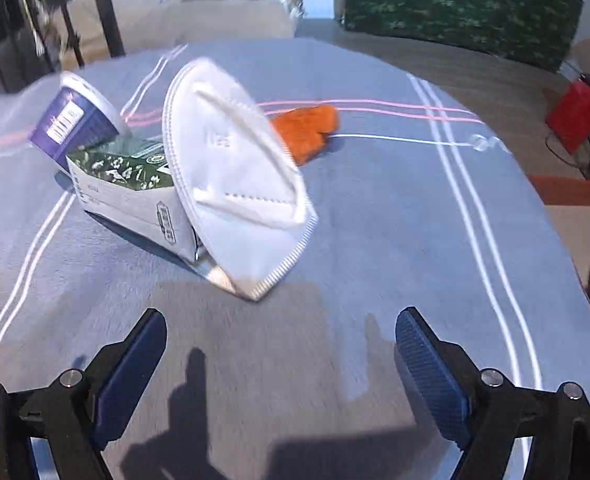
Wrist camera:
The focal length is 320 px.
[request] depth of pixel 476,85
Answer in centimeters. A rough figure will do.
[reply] 132 cm
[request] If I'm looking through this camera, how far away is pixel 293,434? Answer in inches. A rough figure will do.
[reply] 5 in
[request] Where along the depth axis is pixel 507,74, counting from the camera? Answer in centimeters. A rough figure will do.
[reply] 147 cm
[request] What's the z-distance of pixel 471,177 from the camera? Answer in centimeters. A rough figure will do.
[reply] 21 cm
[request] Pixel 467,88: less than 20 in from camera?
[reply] no
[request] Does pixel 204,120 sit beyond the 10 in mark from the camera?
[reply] no
